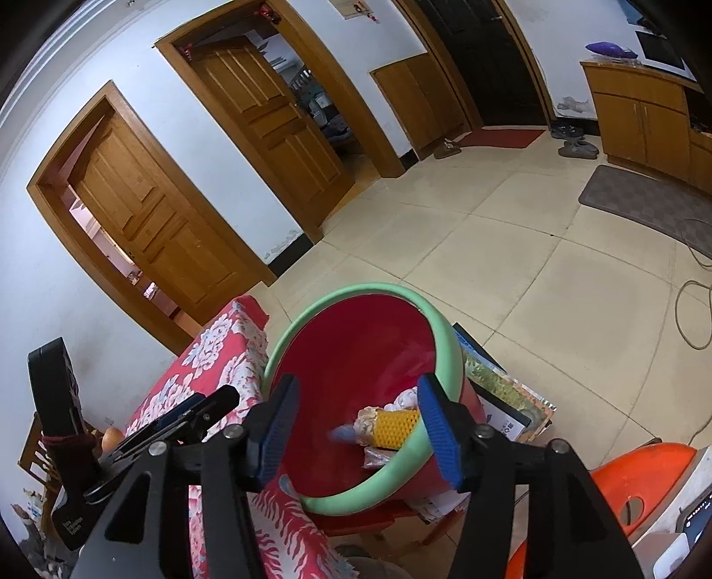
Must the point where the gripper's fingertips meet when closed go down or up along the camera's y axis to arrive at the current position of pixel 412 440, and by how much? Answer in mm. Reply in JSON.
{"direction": "down", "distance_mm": 49}

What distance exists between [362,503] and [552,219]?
1.21 metres

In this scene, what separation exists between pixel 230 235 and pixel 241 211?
172mm

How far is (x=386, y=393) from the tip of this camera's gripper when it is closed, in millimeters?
338

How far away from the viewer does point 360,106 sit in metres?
1.63

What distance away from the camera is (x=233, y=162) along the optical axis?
1.43 metres

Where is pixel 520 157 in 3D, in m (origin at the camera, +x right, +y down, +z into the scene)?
(1.036, -0.963, 1.309)

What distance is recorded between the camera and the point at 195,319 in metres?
2.12

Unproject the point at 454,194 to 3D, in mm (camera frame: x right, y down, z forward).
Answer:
(555, -659, 1398)

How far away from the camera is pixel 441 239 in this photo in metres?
1.19

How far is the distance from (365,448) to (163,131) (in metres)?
1.94

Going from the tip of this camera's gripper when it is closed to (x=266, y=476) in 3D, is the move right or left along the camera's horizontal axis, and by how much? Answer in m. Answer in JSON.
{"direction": "left", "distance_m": 0.030}

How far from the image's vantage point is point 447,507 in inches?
11.76

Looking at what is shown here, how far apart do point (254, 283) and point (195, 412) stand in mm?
2032

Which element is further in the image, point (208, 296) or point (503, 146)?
point (208, 296)

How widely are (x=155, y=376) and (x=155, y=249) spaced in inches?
39.14

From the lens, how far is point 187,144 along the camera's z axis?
1229 millimetres

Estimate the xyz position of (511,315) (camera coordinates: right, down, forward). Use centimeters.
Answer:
(48.0, 1.7, 75.4)

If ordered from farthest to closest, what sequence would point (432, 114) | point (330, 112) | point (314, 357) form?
point (330, 112)
point (432, 114)
point (314, 357)

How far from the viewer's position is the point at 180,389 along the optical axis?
384mm

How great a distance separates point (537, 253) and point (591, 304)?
0.31 m

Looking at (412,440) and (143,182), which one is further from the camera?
(143,182)

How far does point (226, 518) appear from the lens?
0.05 metres

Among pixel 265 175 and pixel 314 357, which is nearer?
pixel 314 357

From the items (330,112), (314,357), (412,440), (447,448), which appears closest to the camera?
(447,448)

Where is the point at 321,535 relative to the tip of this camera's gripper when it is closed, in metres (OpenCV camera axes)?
(-0.028, 0.132, 0.022)

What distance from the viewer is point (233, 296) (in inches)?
81.40
